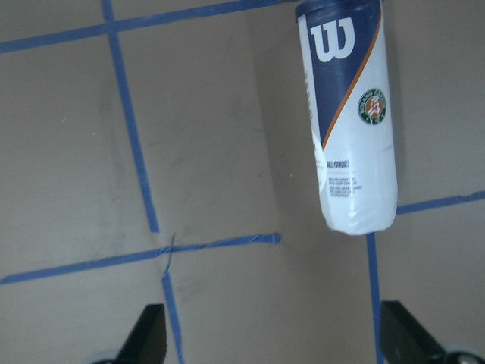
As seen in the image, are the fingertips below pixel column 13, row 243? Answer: Yes.
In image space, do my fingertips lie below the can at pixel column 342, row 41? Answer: Yes.
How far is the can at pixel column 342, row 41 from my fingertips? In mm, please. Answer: About 235 millimetres.
